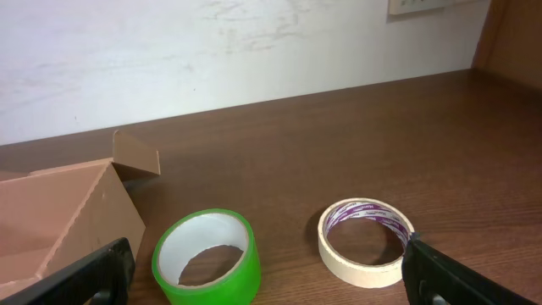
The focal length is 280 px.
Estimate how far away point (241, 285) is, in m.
0.22
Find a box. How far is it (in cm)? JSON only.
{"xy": [76, 223], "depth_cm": 21.3}
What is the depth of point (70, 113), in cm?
58.0
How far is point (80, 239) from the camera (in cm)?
21.2
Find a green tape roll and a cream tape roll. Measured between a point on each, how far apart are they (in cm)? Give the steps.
Green tape roll: pixel (212, 228), depth ≈ 28.0 cm
Cream tape roll: pixel (364, 275), depth ≈ 23.1 cm
Offset across the image ≈ 14.1 cm
Depth offset = 28.0 - 23.1 = 4.9 cm
Distance = √(offset across the image² + depth offset²) = √(14.1² + 4.9²) = 14.9 cm
